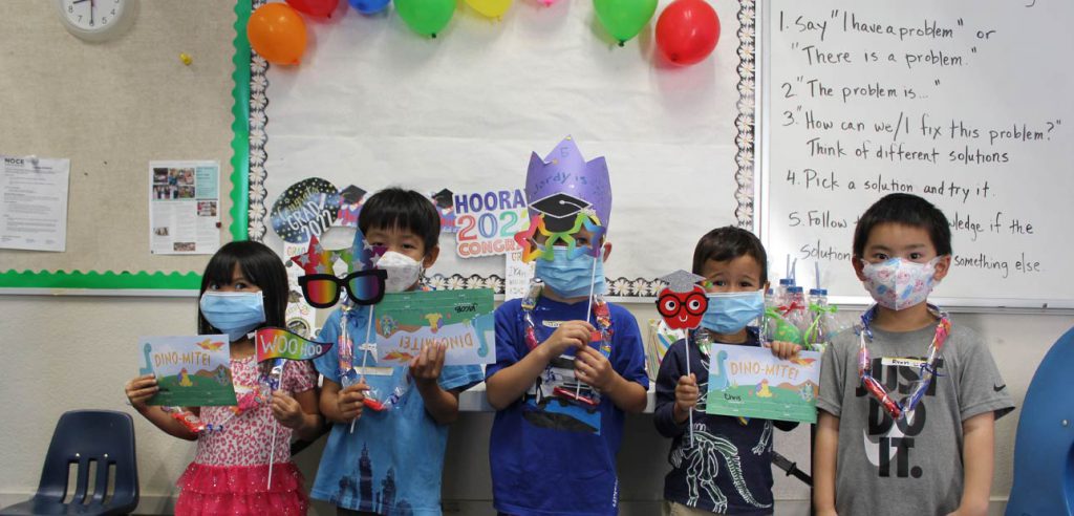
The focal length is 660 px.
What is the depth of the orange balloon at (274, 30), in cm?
250.6
